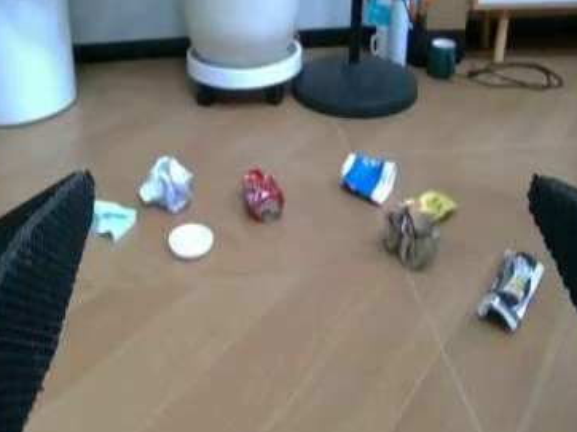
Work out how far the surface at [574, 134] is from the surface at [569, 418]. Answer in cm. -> 88.7cm
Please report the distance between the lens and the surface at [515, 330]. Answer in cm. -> 91.2cm
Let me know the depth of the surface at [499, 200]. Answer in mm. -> 1227mm
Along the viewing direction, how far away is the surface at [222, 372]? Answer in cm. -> 83.4cm
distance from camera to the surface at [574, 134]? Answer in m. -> 1.477m
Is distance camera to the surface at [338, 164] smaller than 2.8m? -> yes
